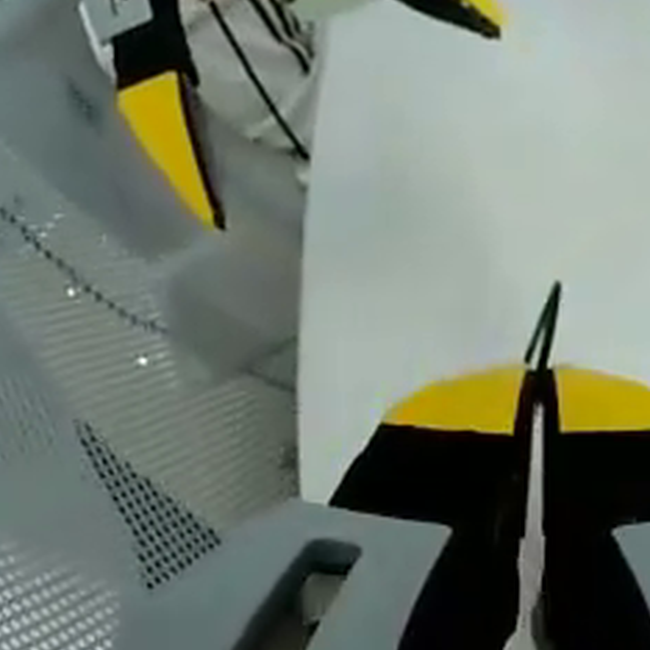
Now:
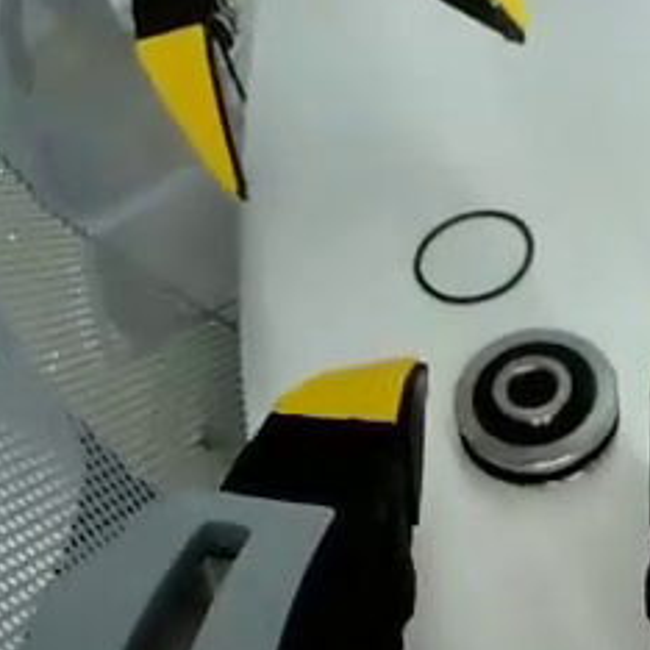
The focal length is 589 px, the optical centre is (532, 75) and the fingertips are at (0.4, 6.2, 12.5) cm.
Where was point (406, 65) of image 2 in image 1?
[461, 97]
